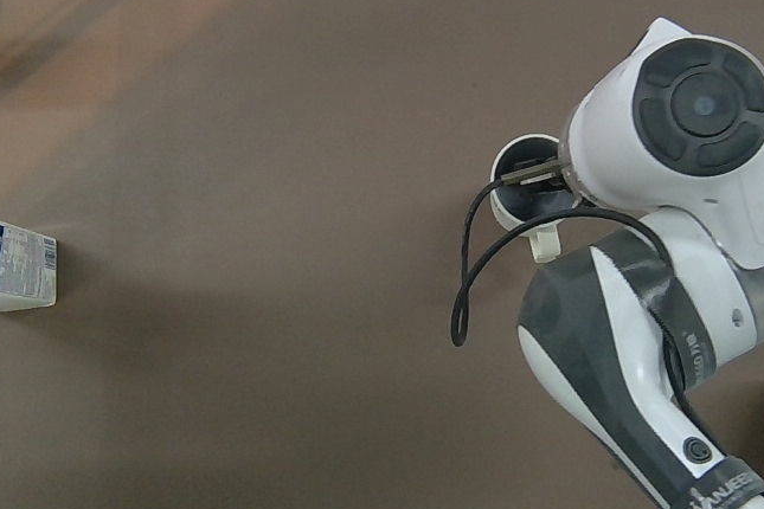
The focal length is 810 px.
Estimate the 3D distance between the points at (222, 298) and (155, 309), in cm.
7.0
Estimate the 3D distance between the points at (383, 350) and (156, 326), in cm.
23.8
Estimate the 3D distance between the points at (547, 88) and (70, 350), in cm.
57.4
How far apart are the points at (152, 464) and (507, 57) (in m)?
0.569
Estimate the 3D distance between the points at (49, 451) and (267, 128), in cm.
40.3
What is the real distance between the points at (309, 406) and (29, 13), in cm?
52.7
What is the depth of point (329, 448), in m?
0.839
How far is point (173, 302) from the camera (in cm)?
85.1
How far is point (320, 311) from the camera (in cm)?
85.1
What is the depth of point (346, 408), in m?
0.841
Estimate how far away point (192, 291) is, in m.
0.852
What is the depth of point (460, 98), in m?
0.878
